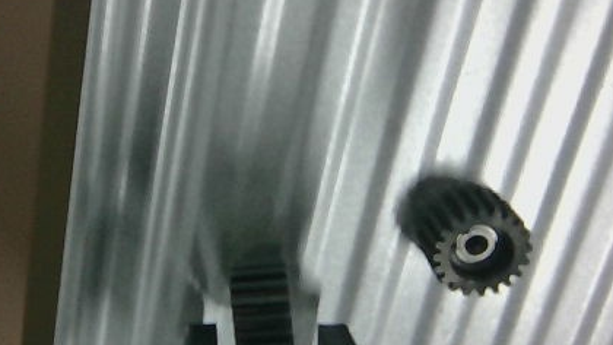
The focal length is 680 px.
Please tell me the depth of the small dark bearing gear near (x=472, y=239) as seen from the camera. Approximately 14.5 centimeters.
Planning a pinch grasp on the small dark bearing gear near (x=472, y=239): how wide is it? Approximately 2.8 centimeters.
